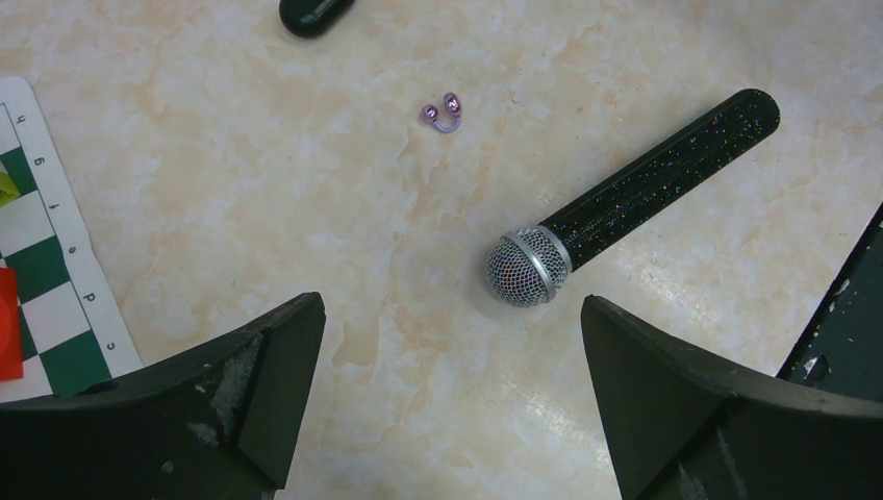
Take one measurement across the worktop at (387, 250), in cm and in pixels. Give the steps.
Actual size ≈ 54.4 cm
Edge pixels: (96, 250), (850, 250)
Size in the image = 850 - 96 = 754 px
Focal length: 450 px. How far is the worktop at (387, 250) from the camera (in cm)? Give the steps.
Distance = focal length × actual size / size in the image = 450 × 54.4 / 754 = 32.5 cm
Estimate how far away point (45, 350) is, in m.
0.300
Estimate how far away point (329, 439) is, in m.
0.296
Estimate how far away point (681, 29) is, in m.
0.355
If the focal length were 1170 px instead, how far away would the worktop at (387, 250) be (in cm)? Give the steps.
Distance = focal length × actual size / size in the image = 1170 × 54.4 / 754 = 84.4 cm
